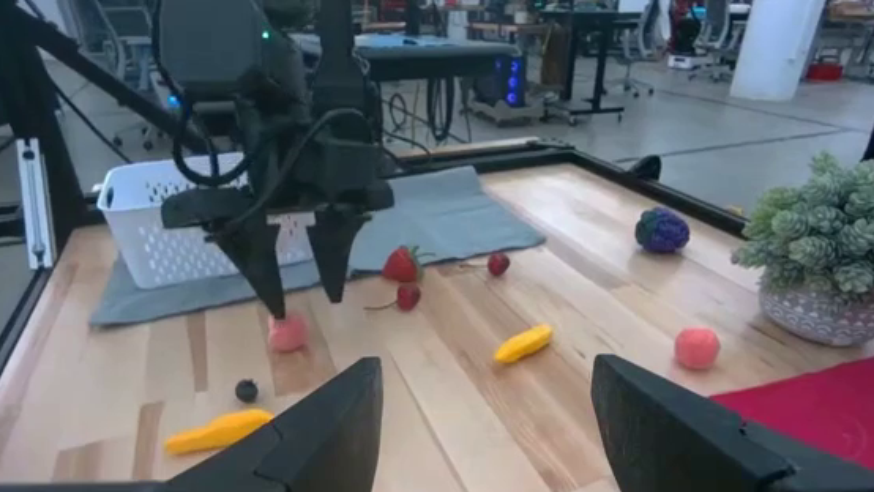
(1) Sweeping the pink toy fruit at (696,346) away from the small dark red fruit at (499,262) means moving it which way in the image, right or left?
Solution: right
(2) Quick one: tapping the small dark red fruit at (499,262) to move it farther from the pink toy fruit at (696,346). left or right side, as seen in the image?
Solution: right
